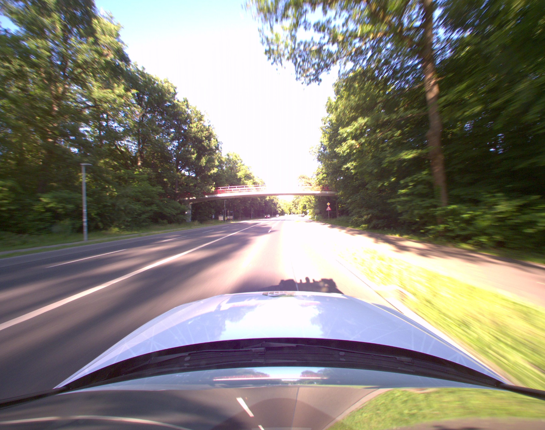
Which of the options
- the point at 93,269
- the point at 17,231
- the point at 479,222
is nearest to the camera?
the point at 93,269

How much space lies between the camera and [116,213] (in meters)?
19.5

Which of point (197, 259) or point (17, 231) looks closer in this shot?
point (197, 259)

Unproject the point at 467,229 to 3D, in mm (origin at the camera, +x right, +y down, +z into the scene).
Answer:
(7501, 604, 8004)

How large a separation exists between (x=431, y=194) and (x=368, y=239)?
12.2 ft

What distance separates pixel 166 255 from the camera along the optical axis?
25.6 feet

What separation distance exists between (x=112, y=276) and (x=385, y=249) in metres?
9.29

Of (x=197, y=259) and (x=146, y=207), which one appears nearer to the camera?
(x=197, y=259)

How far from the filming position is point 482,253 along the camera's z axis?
23.2 ft

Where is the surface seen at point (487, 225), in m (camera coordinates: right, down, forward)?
(7.65, 0.43, 7.39)

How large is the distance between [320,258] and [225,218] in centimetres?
5729

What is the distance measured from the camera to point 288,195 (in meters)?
41.8

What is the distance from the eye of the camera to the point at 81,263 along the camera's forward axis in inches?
264

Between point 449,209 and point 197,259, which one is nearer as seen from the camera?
point 197,259

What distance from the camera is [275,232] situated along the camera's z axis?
705 inches

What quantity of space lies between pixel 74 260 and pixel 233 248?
18.2 ft

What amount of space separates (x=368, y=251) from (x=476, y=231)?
4.29 m

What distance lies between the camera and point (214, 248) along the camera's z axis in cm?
954

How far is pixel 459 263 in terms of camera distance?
5840mm

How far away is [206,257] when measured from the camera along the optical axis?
7.47 metres

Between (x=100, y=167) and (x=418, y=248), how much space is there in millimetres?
24286

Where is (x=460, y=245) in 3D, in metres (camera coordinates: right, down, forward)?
(7.36, 1.27, 8.14)

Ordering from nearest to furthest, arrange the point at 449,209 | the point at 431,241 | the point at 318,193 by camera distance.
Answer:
the point at 449,209
the point at 431,241
the point at 318,193
